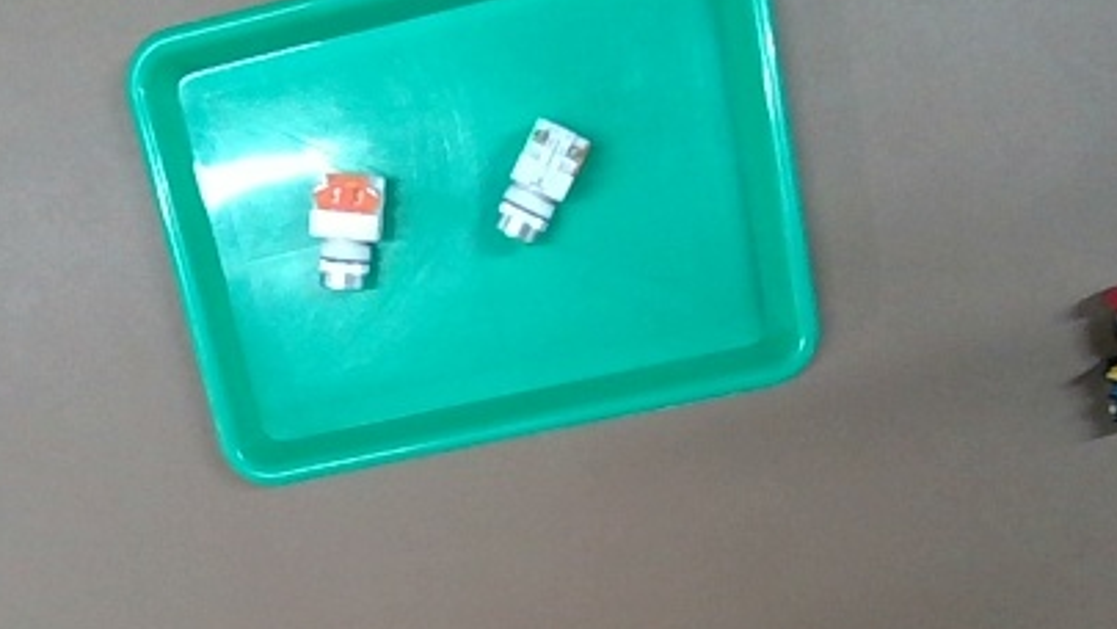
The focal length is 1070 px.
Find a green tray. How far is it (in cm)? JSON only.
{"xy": [621, 28], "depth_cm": 57.0}
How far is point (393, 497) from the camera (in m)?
0.636
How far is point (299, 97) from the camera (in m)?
0.587
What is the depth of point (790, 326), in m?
0.582
